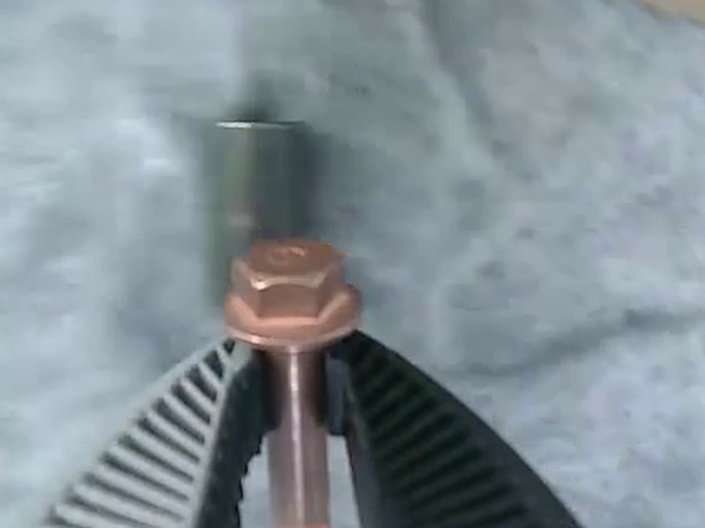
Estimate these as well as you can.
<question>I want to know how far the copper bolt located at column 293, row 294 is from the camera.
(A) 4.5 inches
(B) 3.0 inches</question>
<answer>A</answer>
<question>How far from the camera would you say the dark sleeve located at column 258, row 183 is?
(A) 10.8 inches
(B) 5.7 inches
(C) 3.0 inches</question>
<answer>B</answer>
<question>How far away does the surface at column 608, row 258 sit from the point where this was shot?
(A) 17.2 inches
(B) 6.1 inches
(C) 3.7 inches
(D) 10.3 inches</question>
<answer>B</answer>
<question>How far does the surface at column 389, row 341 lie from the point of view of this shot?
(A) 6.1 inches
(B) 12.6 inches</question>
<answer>A</answer>
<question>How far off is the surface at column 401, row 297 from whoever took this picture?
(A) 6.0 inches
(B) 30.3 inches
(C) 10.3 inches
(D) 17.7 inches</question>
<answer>A</answer>
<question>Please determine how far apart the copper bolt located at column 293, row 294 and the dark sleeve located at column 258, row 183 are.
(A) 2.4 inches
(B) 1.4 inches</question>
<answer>B</answer>
